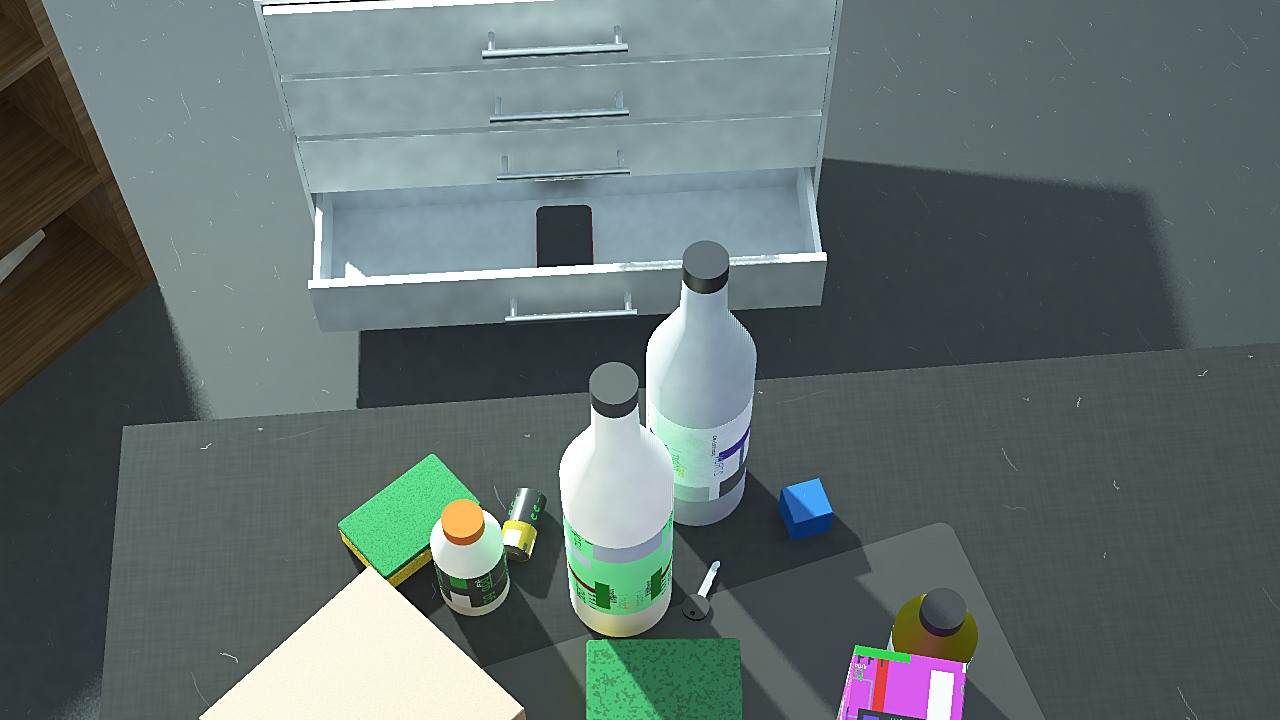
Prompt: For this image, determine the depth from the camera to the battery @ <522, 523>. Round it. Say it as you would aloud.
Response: four feet

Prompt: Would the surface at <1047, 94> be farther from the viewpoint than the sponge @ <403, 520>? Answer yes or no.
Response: yes

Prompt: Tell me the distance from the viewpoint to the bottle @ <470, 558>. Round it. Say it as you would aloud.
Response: four feet

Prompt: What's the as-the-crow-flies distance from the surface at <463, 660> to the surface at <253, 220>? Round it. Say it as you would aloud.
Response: four feet

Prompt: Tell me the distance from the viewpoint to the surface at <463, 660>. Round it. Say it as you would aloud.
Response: four feet

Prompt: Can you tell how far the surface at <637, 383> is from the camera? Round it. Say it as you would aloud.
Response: four feet

